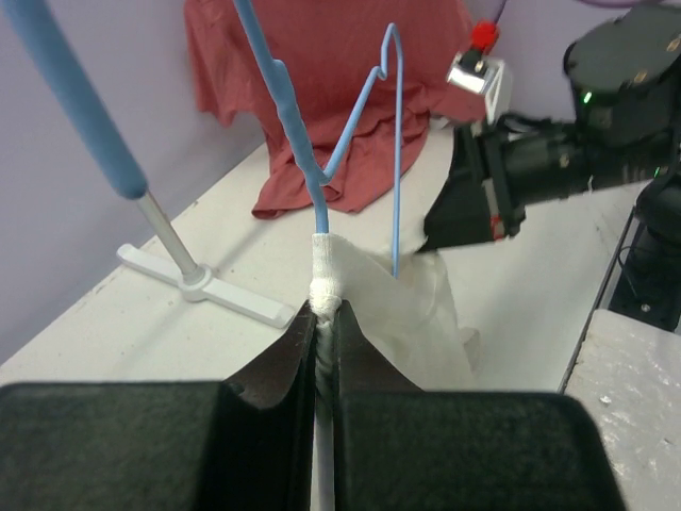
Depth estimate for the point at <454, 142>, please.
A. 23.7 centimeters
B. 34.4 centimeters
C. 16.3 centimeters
B
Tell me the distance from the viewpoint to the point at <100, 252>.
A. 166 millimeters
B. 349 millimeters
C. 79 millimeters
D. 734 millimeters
D
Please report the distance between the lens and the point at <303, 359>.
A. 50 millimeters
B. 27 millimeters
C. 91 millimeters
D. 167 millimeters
C
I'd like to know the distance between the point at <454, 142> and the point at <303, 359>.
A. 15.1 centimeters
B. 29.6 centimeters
B
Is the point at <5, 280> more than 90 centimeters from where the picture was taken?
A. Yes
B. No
B
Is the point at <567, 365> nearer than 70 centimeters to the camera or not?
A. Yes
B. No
A
